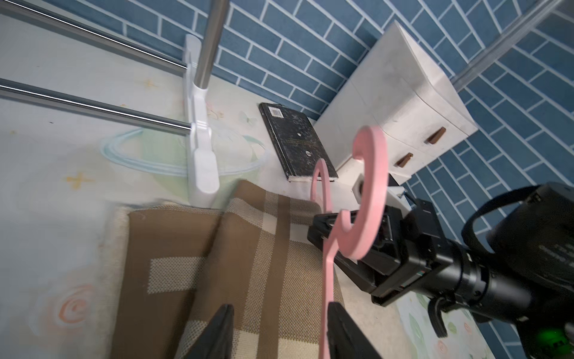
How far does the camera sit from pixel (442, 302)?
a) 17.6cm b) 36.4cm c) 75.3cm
a

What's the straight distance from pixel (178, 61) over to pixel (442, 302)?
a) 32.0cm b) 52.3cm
b

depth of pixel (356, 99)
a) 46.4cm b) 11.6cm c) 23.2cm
a

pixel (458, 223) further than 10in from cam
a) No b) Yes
b

